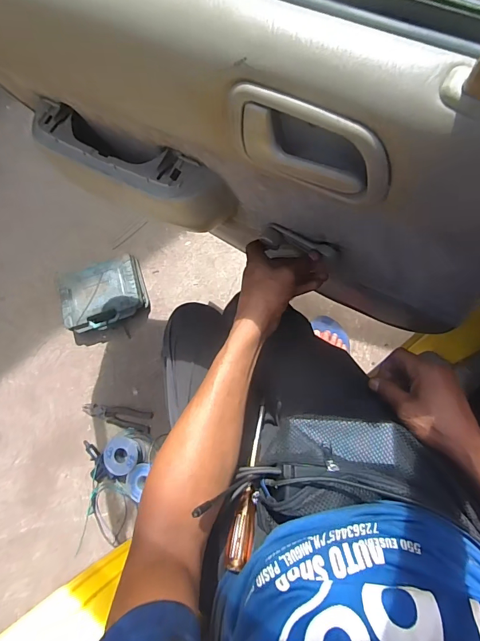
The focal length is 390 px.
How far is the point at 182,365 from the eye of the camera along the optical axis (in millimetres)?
591

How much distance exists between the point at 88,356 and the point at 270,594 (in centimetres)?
96.2

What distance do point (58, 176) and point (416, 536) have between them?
4.275 feet

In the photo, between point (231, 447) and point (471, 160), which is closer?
point (471, 160)

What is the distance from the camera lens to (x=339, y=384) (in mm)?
778

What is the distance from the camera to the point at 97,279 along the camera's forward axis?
1123 mm

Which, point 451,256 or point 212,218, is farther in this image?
point 212,218

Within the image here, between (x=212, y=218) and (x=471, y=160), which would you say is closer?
(x=471, y=160)

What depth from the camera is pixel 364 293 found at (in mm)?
584

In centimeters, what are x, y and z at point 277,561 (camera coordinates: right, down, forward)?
(3.6, 23.0, 37.1)

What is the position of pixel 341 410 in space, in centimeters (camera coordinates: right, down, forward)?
(20.0, 17.7, 76.7)

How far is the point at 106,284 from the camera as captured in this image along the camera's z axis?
3.663 feet

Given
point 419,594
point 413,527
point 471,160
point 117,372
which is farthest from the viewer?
point 117,372

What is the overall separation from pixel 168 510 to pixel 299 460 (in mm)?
158

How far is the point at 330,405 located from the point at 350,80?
2.089 ft

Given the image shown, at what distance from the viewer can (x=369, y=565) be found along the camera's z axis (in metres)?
0.338

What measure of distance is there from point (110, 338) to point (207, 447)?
33.03 inches

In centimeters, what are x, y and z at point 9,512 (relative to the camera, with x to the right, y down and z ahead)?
(-66.1, 55.1, 111.4)

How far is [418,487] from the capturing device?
0.432 m

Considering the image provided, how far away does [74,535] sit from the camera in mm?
1065

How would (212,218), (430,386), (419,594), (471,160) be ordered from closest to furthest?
(471,160) → (419,594) → (430,386) → (212,218)

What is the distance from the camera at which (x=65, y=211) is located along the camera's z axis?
122.7 cm

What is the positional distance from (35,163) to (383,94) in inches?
51.23
